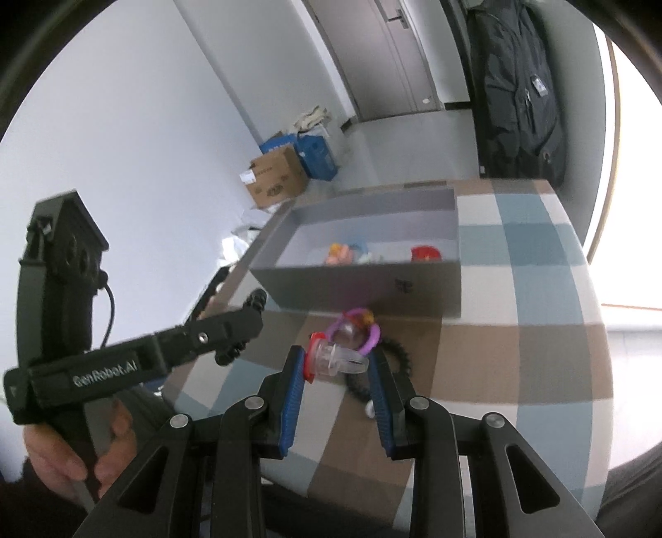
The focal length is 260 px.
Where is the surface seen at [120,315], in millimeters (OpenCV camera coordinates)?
(-823, 103, 702)

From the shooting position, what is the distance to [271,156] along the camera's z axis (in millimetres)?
1078

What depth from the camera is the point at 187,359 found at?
10.3 cm

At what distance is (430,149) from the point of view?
131.9cm

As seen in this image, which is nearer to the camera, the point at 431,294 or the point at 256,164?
the point at 431,294

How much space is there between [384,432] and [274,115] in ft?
5.721

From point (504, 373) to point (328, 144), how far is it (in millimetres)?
1538

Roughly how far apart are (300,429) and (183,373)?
0.582 feet

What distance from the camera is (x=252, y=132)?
1203 millimetres

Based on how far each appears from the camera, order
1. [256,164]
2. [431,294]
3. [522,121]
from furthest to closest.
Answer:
1. [256,164]
2. [522,121]
3. [431,294]

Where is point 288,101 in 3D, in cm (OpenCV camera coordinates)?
(-34.7, -129.8, 140.6)

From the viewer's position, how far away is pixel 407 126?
5.657 ft

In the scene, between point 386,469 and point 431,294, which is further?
point 431,294

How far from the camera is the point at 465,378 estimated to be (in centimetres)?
15.3

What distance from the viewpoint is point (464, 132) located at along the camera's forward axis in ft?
4.475

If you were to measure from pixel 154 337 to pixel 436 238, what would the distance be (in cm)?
24.8

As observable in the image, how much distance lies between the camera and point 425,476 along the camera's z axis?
4.7cm

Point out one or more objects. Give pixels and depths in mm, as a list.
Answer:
- grey box (356, 286): 194 mm
